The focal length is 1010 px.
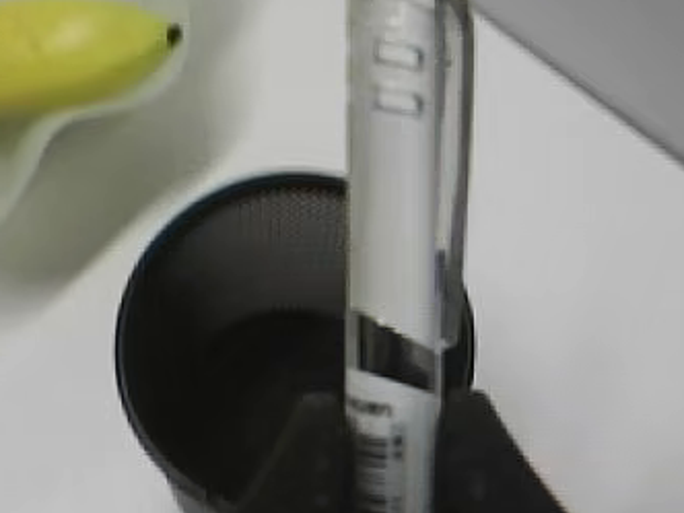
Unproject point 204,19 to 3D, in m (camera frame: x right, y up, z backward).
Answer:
(-0.050, 0.087, -0.377)

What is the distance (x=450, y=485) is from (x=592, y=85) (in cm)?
30.3

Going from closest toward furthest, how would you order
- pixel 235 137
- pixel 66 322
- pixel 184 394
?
pixel 184 394 → pixel 66 322 → pixel 235 137

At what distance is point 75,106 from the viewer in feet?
1.028

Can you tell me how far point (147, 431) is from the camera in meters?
0.223

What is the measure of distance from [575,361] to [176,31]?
0.547 feet

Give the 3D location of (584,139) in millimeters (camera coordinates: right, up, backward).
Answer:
(90, 44, -372)

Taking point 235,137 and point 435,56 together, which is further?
point 235,137

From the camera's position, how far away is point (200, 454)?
0.990 feet

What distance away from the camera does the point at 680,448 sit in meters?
0.325

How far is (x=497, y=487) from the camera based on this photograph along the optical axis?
0.094m

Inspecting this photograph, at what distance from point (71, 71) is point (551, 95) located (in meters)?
0.174

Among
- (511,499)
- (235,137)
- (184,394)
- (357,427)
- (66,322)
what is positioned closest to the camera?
(511,499)

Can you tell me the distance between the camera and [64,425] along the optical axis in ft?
1.031

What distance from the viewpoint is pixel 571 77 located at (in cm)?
38.1

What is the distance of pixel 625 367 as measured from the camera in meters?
0.334

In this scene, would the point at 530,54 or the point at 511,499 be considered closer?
the point at 511,499

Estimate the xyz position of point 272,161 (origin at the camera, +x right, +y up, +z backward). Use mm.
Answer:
(-24, 33, -356)

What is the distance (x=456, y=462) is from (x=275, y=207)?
6.48 inches

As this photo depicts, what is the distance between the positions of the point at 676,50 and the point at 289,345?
163 millimetres

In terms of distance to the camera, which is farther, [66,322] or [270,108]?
[270,108]

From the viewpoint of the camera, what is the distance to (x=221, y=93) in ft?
1.194

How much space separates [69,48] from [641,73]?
7.59 inches
